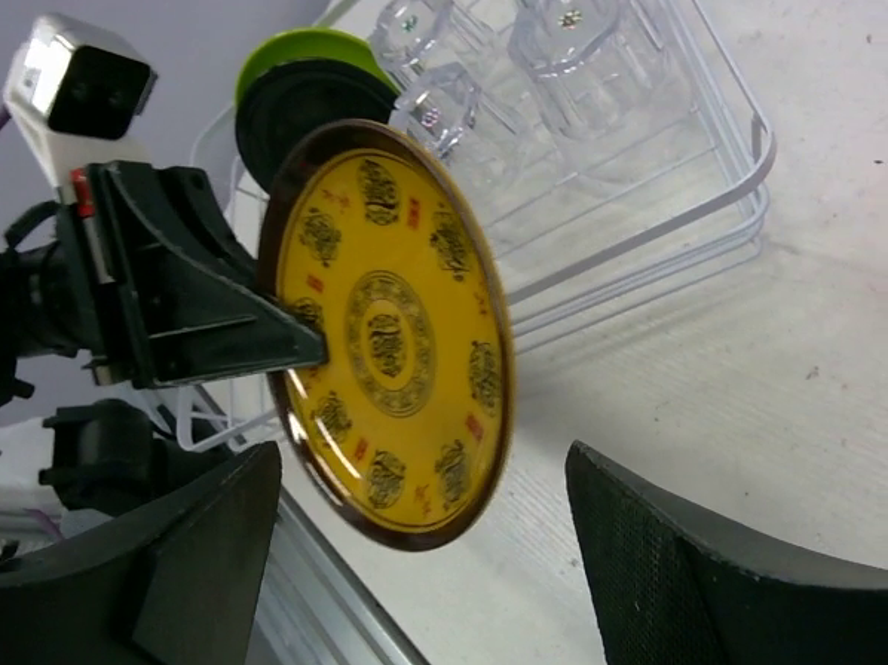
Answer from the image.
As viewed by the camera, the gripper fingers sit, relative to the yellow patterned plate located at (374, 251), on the right.
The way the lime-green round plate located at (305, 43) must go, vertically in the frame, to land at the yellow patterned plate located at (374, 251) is down.
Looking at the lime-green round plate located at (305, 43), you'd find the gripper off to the right in this shot.
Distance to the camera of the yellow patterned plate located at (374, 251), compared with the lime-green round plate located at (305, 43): closer.
